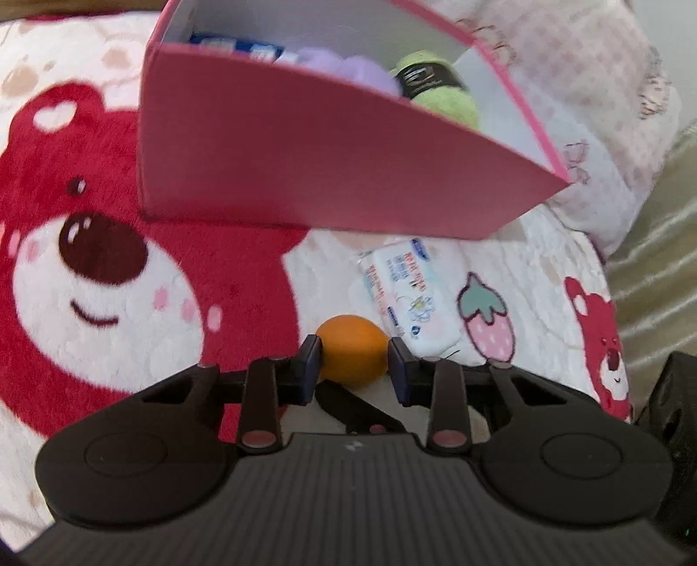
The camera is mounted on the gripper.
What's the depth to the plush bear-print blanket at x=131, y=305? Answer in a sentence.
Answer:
I'd estimate 12.6 centimetres.
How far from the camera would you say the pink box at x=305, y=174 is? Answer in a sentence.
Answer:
Its depth is about 14.8 centimetres.
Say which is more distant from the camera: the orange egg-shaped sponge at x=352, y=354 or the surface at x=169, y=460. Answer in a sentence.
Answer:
That's the orange egg-shaped sponge at x=352, y=354.
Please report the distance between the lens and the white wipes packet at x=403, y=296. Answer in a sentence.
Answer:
It's roughly 19.3 centimetres from the lens.
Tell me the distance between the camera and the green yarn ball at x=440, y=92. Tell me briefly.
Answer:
Somewhere near 24.7 centimetres.
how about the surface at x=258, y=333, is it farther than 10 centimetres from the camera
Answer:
Yes
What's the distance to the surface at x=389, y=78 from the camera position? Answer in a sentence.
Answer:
It's 26.5 centimetres away.
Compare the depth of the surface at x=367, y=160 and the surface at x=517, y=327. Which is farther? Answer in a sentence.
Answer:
The surface at x=517, y=327 is further away.
